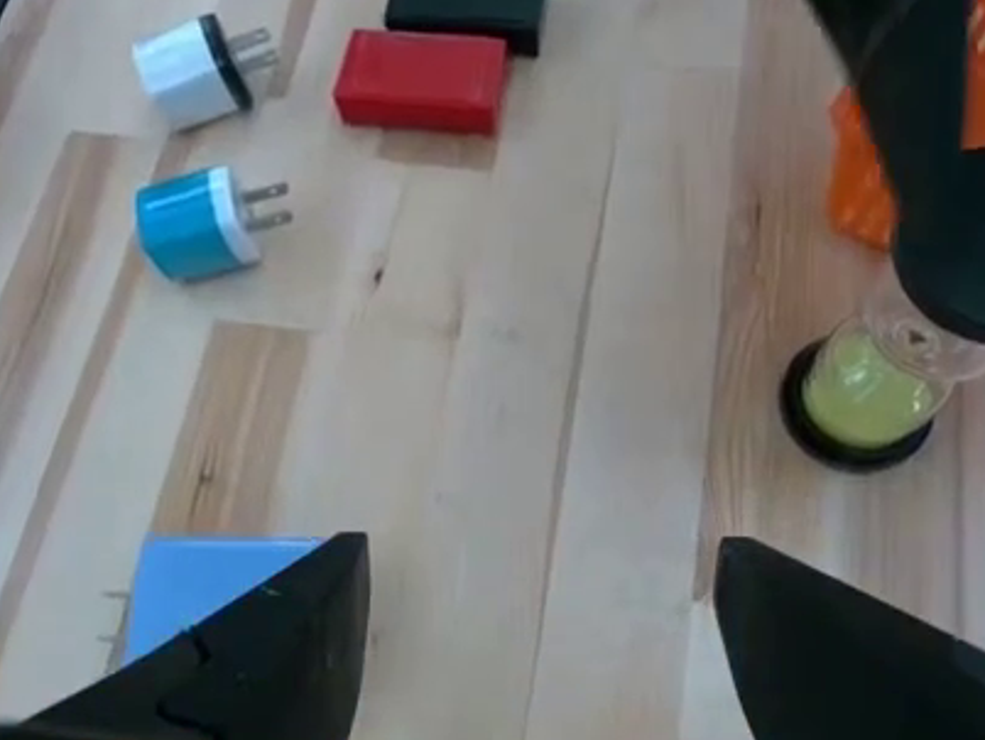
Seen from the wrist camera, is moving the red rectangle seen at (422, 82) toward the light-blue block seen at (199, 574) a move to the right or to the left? left
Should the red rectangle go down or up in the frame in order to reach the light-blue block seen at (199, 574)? down
